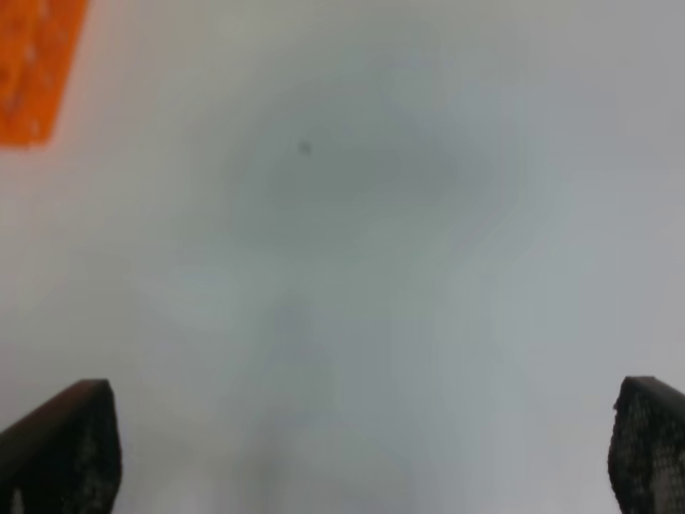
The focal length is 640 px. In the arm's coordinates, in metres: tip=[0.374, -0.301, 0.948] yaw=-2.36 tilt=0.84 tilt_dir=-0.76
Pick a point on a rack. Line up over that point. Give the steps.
Rack: pixel (32, 64)
Going straight down, the gripper lands: below the picture
Offset right in the picture: about -0.190 m
Offset up in the picture: about 0.248 m
Picture right, in the arm's axes = (cos(yaw), sin(yaw)) = (cos(-2.36), sin(-2.36)) = (-0.710, -0.704)
Picture up, in the arm's axes = (-sin(yaw), cos(yaw)) = (0.704, -0.710)
Move = offset right * picture right + offset up * picture up = -0.190 * (-0.710, -0.704) + 0.248 * (0.704, -0.710) = (0.309, -0.042) m
New position = tip + move = (0.374, -0.301) + (0.309, -0.042) = (0.683, -0.343) m
Distance to move = sqrt(0.309^2 + (-0.042)^2) = 0.312 m
Lined up before the move (within 0.02 m)? 0.312 >= 0.02, so no
